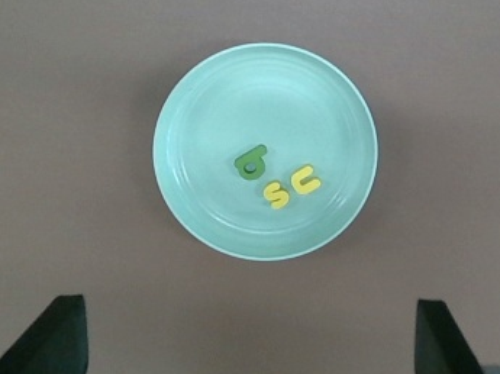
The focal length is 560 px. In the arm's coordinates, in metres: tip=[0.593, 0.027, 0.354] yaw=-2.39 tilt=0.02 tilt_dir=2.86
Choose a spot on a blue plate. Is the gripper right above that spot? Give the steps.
Blue plate: at (265, 135)
Going straight down, the gripper lands at: (272, 121)
Offset right in the image: about -0.007 m
Offset up in the image: about -0.013 m
Image right, in the arm's axes = (cos(yaw), sin(yaw)) = (cos(-2.39), sin(-2.39)) = (-0.731, -0.683)
Image up, in the arm's axes = (-sin(yaw), cos(yaw)) = (0.683, -0.731)
Move = offset right * image right + offset up * image up = -0.007 * (-0.731, -0.683) + (-0.013) * (0.683, -0.731) = (-0.004, 0.014) m
New position = tip + move = (0.593, 0.027) + (-0.004, 0.014) = (0.589, 0.041) m
Length of the move = sqrt((-0.004)^2 + 0.014^2) = 0.015 m
Lined up (within 0.02 m)? 0.015 < 0.02, so yes
